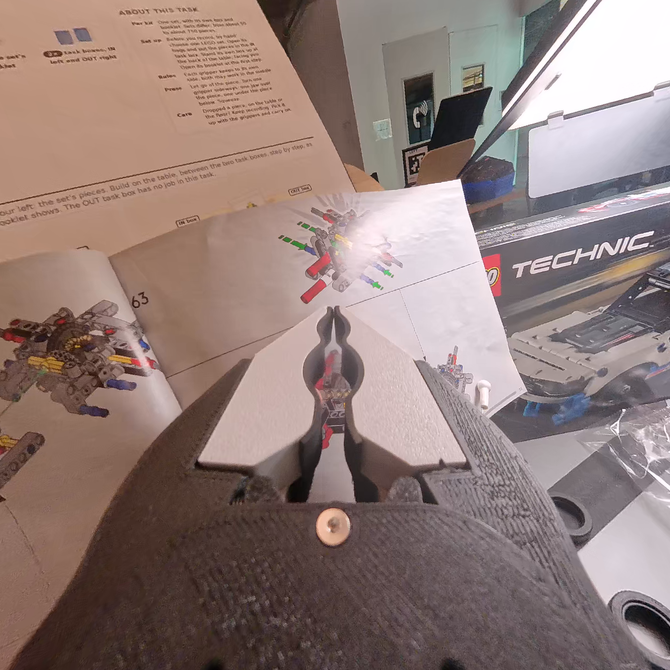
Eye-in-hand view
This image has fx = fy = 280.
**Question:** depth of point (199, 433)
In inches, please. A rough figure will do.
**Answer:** 3 inches.

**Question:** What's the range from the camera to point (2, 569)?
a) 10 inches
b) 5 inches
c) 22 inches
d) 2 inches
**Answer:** b) 5 inches

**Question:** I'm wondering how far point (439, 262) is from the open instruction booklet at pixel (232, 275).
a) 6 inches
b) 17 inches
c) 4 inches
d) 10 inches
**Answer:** a) 6 inches

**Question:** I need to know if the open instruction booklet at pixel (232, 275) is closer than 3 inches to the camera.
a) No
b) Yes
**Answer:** a) No

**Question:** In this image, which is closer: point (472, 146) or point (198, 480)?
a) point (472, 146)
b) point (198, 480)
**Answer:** b) point (198, 480)

